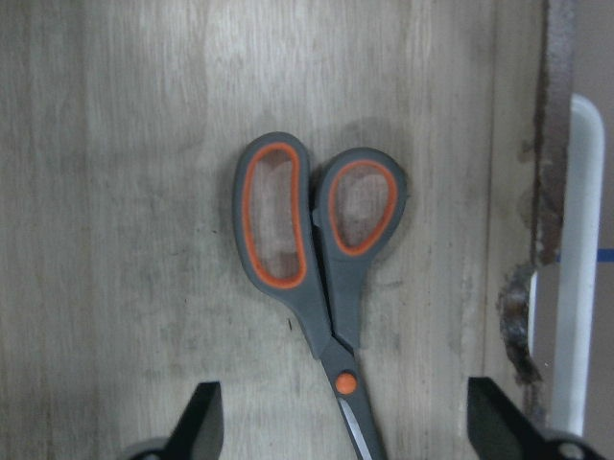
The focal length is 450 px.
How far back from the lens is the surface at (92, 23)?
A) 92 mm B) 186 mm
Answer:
B) 186 mm
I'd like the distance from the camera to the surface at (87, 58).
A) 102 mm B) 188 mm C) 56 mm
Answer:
B) 188 mm
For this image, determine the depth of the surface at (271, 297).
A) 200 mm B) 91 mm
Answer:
A) 200 mm
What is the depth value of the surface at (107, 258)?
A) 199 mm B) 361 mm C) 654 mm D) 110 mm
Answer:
A) 199 mm
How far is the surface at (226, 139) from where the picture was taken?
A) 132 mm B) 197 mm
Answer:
B) 197 mm
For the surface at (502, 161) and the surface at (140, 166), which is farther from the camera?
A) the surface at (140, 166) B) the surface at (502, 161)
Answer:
A) the surface at (140, 166)
